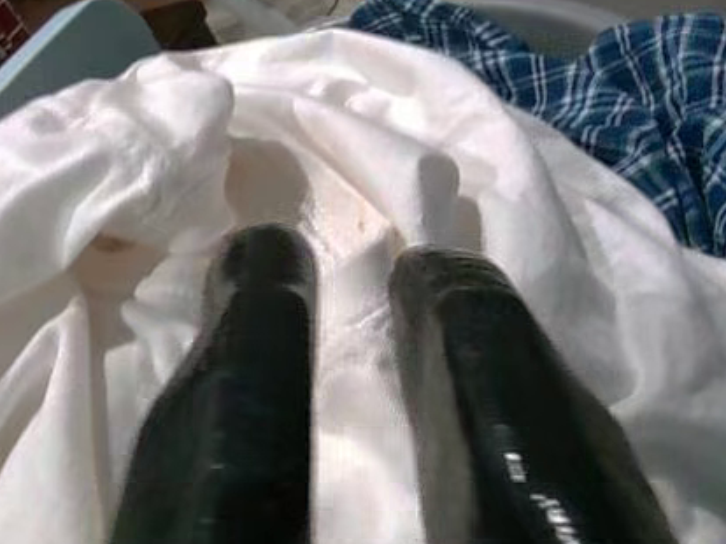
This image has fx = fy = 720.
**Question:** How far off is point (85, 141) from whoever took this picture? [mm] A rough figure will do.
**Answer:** 180

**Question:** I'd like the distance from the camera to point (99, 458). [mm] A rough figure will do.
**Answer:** 159

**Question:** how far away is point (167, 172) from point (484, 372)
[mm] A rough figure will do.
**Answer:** 128

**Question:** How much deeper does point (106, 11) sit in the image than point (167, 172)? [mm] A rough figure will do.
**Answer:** 291

